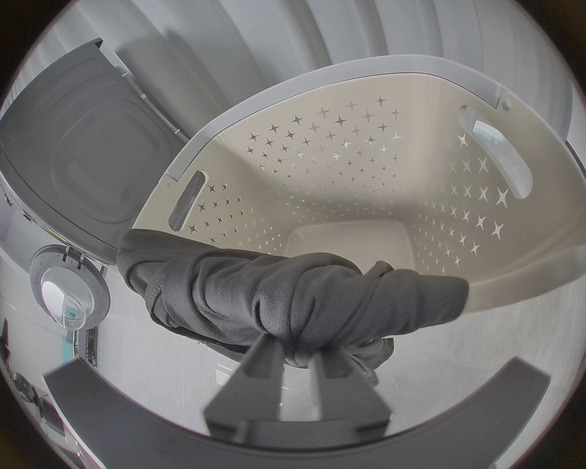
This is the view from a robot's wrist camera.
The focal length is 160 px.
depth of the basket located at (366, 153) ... 9.0 in
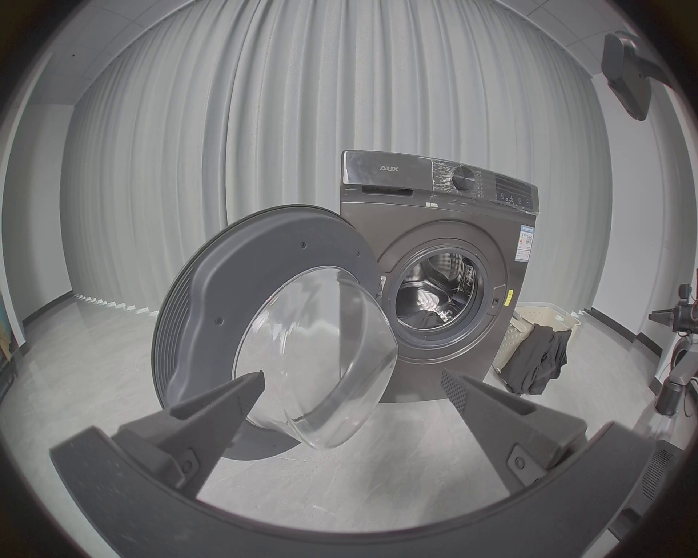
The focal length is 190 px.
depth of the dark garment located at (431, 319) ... 26.2 in
